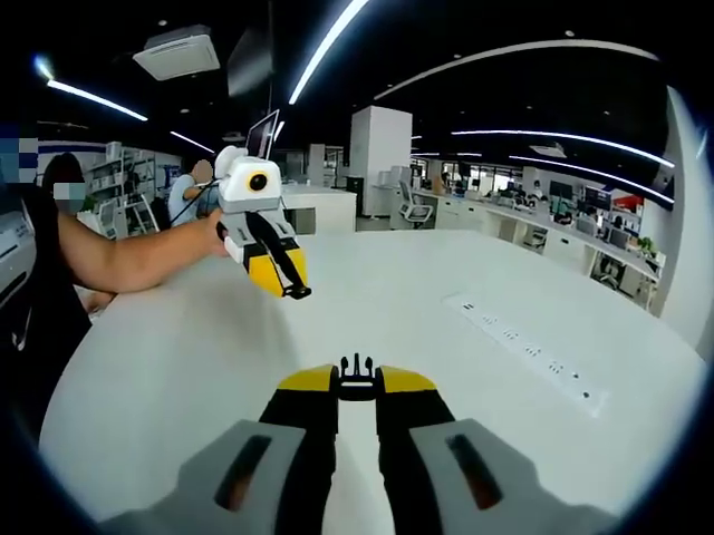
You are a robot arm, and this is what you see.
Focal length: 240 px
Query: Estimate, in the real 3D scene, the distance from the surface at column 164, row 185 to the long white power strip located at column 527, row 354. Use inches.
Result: about 283.4 in
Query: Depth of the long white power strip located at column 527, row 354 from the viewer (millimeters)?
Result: about 248 mm
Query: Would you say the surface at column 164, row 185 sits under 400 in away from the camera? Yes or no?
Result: yes
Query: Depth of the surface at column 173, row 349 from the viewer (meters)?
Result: about 0.207 m
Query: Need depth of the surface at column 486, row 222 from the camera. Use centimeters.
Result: about 229.2 cm
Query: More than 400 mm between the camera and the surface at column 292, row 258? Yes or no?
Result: no
